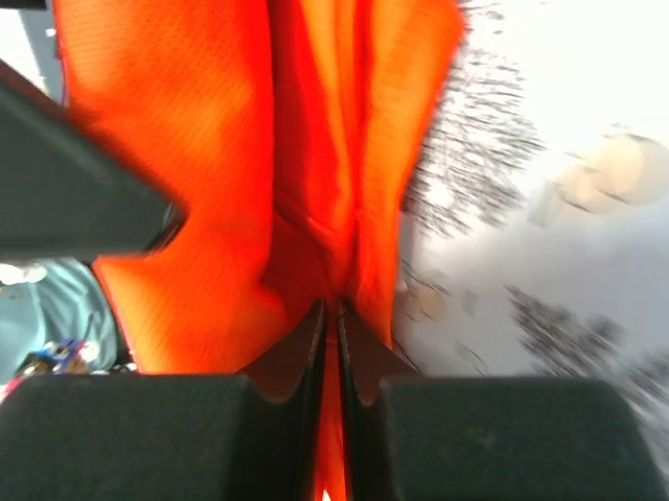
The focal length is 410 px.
**Question:** From the camera, how far is the surface at (539, 459)?
**Answer:** 3.0 cm.

**Question:** How far away does the surface at (507, 374) sit from the point where this was shot?
**Answer:** 10.4 cm.

**Question:** Depth of the surface at (323, 263) from the viewer?
**Answer:** 12.8 cm.

**Question:** distance from camera to the surface at (427, 38)?
**Answer:** 8.8 cm.

**Question:** Is the surface at (134, 120) less than 5 cm out from the lens? Write 1 for yes and 0 for no.
**Answer:** 0

**Question:** How far are the surface at (427, 38) and the surface at (323, 263) from each other?
**Answer:** 6.8 cm.

